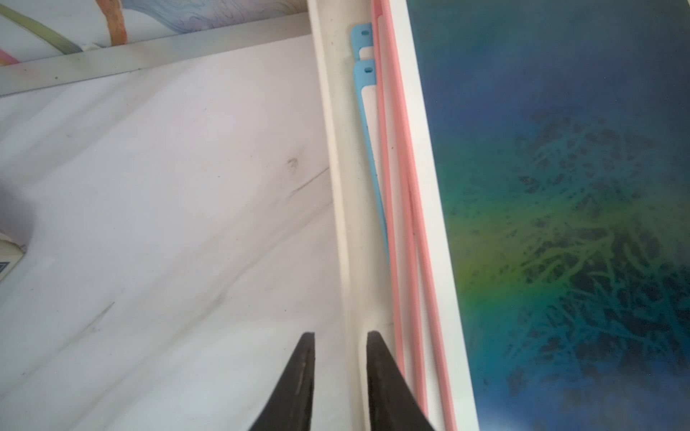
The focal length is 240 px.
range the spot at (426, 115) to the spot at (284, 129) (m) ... 0.082
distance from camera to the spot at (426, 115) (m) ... 0.105
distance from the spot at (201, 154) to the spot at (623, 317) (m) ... 0.214
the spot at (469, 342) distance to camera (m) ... 0.093
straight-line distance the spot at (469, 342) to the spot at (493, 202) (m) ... 0.053
